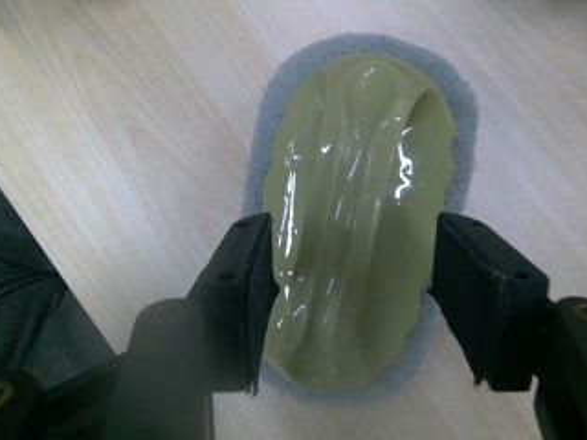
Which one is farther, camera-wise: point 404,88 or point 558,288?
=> point 558,288
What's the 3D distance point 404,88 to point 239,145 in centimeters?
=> 8.5
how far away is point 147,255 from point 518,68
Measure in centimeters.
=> 17.4
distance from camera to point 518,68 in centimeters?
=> 14.8
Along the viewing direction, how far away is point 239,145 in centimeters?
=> 17.3
